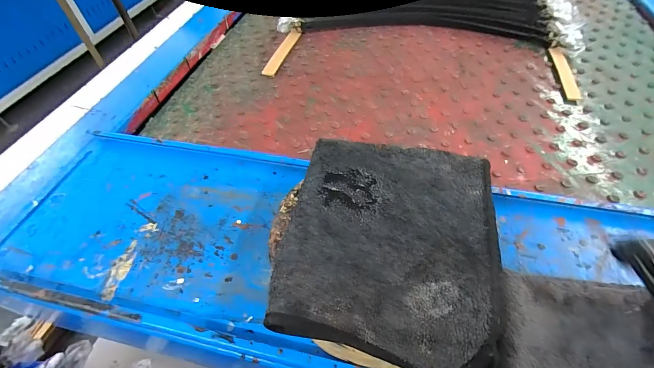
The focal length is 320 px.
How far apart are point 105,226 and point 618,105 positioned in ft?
2.205

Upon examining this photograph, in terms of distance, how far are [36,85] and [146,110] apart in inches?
85.78

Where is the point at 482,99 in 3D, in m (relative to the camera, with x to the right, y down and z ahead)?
(0.231, -0.125, 0.467)

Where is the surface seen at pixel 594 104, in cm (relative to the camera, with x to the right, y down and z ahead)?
(37.8, -11.3, 44.5)

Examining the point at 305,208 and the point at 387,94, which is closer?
the point at 305,208

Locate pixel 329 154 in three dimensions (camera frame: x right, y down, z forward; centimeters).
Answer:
(0.2, -2.7, 28.7)

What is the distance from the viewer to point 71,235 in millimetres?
324

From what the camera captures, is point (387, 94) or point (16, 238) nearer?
point (16, 238)

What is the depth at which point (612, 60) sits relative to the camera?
0.518 meters

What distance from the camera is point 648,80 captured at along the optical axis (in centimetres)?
48.1

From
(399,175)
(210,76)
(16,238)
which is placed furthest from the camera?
(210,76)

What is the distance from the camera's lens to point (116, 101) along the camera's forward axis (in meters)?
0.477

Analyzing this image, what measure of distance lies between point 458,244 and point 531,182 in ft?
0.666

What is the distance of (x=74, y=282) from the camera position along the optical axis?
28.7 centimetres

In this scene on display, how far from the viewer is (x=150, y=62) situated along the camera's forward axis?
54.8 cm

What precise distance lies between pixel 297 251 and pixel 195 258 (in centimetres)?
12.6

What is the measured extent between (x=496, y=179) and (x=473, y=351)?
23.7 cm

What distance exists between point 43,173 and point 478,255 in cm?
48.5

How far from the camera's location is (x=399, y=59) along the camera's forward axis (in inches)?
21.38

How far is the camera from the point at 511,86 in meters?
0.484

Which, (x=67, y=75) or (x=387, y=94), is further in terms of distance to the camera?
(x=67, y=75)

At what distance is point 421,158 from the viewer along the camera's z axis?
27.9 centimetres

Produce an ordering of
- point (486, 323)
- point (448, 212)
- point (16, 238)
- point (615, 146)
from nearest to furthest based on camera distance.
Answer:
point (486, 323)
point (448, 212)
point (16, 238)
point (615, 146)
